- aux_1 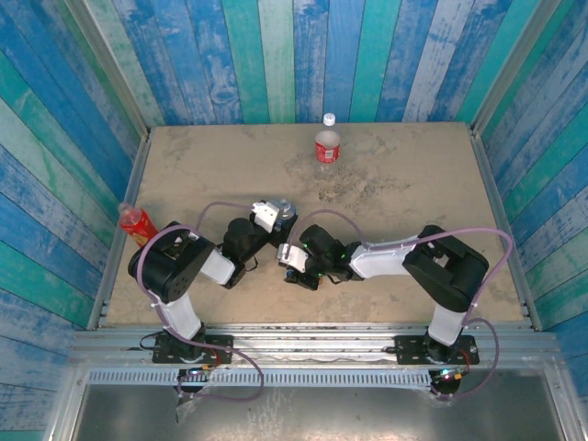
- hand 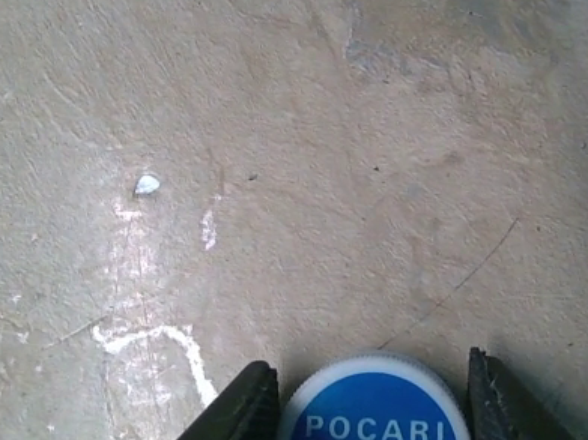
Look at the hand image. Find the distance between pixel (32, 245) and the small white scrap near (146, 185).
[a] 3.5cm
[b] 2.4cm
b
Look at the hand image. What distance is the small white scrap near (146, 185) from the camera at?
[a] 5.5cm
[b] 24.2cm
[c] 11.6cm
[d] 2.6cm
c
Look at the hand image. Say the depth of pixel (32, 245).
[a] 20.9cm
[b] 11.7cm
b
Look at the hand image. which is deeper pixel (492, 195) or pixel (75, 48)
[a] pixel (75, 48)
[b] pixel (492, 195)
a
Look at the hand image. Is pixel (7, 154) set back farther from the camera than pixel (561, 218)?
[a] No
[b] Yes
b
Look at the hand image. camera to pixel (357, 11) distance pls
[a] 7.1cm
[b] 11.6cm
b
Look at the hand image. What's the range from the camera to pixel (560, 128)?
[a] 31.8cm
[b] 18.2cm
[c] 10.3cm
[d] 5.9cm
c
